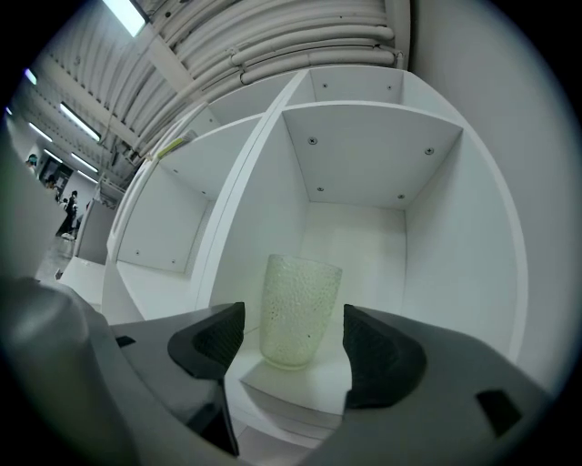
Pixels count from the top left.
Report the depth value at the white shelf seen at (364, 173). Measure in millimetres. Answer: About 224 mm.
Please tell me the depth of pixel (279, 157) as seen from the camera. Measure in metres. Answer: About 0.169 m.
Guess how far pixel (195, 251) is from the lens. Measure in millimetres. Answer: About 438 mm.
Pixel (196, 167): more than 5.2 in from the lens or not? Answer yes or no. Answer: Yes.
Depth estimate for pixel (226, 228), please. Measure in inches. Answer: About 4.2 in.
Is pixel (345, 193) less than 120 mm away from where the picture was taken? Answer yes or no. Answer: No.
